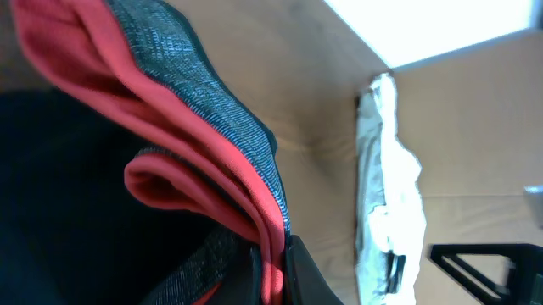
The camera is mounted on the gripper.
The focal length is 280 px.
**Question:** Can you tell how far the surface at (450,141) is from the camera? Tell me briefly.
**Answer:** The range from the camera to the surface at (450,141) is 77.0 cm.

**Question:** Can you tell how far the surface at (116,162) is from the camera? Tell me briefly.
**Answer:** The range from the camera to the surface at (116,162) is 21.0 cm.

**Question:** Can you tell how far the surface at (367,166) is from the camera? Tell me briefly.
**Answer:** The range from the camera to the surface at (367,166) is 64.1 cm.

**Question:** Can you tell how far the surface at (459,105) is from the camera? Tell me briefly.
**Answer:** The range from the camera to the surface at (459,105) is 77.0 cm.

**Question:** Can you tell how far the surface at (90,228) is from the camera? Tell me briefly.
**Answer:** The range from the camera to the surface at (90,228) is 19.2 cm.

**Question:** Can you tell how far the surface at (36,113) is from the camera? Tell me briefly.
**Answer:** The range from the camera to the surface at (36,113) is 18.0 cm.

